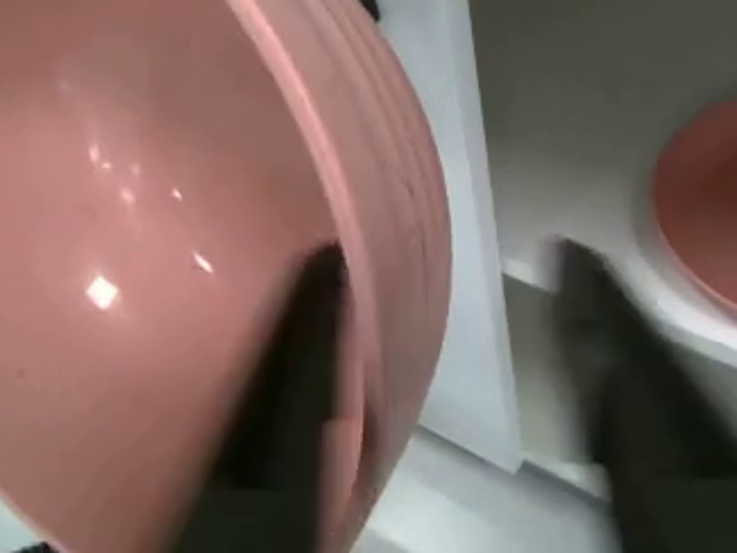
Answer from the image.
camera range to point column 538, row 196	17.5 inches.
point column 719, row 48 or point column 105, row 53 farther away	Point column 719, row 48.
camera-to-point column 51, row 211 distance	7.0 inches.
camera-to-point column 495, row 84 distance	19.7 inches.
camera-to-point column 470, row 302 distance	15.9 inches.
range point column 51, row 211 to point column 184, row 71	1.9 inches.
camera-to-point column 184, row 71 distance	6.5 inches.
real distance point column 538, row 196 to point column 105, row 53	12.6 inches.
